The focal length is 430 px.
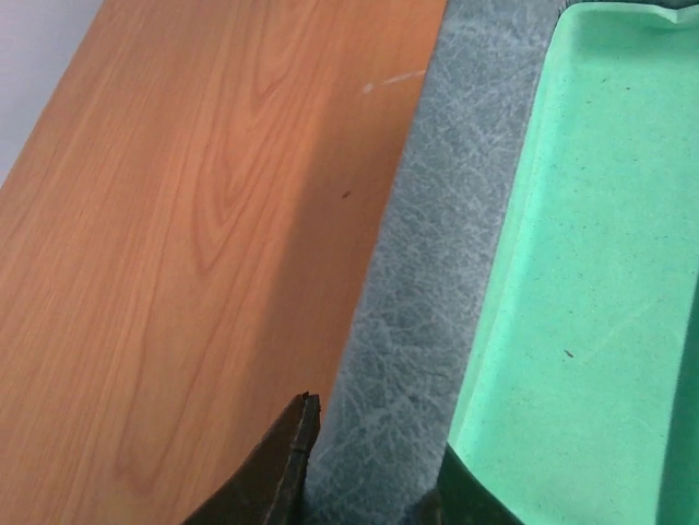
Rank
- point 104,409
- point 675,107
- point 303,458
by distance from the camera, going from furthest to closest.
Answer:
point 104,409
point 675,107
point 303,458

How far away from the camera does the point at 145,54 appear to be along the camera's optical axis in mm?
289

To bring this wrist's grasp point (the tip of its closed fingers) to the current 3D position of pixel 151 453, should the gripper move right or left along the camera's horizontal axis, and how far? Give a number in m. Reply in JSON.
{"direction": "left", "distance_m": 0.080}

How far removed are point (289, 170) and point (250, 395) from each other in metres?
0.103

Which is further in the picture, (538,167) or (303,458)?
(538,167)

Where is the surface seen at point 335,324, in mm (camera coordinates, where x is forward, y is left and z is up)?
(164, 4, -23)

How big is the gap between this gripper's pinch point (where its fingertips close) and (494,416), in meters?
0.047

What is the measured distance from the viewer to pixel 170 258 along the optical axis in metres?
0.208

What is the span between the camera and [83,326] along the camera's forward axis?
211mm

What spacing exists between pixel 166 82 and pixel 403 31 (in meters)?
0.152

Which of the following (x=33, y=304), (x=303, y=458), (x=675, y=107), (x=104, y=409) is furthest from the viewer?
(x=33, y=304)

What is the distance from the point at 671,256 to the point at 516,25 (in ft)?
0.275

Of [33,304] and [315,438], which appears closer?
[315,438]

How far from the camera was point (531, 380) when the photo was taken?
0.119m

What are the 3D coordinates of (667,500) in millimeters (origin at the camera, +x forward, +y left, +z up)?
(102, -78, -57)

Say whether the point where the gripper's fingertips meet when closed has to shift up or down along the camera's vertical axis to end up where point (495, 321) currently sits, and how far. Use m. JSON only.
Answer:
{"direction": "up", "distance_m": 0.018}

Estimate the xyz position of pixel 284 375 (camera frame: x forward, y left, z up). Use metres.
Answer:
(0.163, 0.023, -0.043)

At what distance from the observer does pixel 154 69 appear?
0.911ft

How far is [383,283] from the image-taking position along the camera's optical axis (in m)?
0.067

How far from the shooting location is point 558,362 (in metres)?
0.118

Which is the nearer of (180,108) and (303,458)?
(303,458)

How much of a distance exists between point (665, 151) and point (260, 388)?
0.509 feet

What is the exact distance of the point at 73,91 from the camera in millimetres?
304

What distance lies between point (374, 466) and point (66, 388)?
7.76 inches

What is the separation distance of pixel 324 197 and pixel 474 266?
0.130 meters

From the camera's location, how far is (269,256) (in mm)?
187

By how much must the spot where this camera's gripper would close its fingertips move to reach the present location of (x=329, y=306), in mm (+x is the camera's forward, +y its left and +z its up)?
(73, 8, 18)
